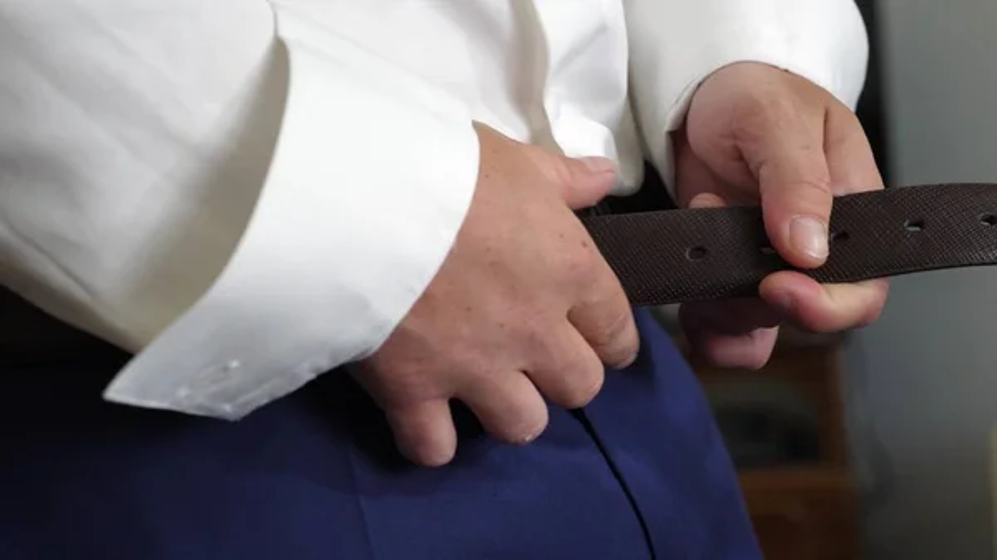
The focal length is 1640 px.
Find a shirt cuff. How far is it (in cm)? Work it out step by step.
Position in the image: (321, 235)
Opposite edges: (201, 414), (424, 85)
Span in the image = sqrt((424 - 201)^2 + (414 - 85)^2) = 397 px
Real span: about 12.3 cm
Distance from the camera = focal length * real span / span in the image = 1640 * 12.3 / 397 = 50.8 cm
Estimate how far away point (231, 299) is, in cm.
49.3
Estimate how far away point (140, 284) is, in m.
0.51
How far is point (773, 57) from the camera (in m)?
0.68
